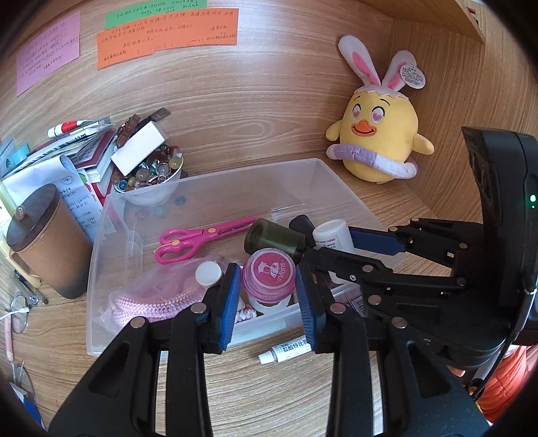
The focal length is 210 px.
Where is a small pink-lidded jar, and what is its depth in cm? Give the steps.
Position in the image: (268, 274)
Endpoints: (269, 248), (269, 307)
Size in the image = 307 - 248 = 59 px
True size ~ 3.6 cm
Distance from the camera = focal length * true size / size in the image = 210 * 3.6 / 59 = 12.8 cm
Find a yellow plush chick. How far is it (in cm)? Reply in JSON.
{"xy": [378, 141], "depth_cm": 27.6}
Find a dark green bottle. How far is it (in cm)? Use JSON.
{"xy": [274, 237], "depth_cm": 19.5}
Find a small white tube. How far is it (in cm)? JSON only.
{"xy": [285, 348], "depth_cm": 15.0}
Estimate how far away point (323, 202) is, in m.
0.26
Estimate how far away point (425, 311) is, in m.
0.07
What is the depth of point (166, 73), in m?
0.21
